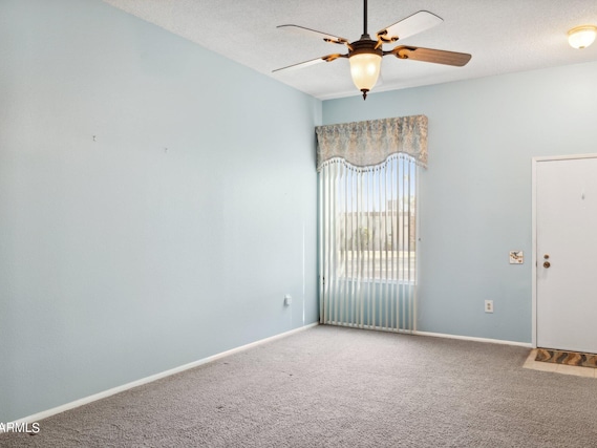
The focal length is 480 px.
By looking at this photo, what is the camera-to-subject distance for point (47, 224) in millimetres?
2958

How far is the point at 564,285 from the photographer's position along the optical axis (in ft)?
14.8

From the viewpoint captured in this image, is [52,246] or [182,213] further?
[182,213]

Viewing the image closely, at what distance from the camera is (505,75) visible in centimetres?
479

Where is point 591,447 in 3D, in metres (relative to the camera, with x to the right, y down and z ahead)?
(1.53, 1.17, 2.53)

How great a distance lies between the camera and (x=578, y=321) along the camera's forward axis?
4.45 meters

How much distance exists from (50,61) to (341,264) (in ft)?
12.0

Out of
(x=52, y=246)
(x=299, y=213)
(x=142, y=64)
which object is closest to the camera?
(x=52, y=246)

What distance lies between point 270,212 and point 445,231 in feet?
6.06

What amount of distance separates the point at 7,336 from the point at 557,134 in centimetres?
472

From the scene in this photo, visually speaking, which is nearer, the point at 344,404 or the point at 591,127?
the point at 344,404

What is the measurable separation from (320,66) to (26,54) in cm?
256

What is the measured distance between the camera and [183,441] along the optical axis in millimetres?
2625

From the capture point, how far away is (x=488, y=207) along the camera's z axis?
486 centimetres

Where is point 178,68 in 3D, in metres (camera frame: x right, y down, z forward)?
(-0.96, -1.25, 3.89)

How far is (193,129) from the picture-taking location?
13.2ft

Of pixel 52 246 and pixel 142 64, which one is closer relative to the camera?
pixel 52 246

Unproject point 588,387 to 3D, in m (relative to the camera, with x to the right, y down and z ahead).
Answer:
(2.09, 1.18, 3.48)

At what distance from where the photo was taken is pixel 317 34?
8.80 feet

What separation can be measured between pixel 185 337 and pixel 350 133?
9.67ft

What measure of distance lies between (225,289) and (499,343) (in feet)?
9.01

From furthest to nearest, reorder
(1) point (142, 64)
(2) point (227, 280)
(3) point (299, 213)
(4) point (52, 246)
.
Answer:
(3) point (299, 213), (2) point (227, 280), (1) point (142, 64), (4) point (52, 246)

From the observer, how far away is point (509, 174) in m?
4.76
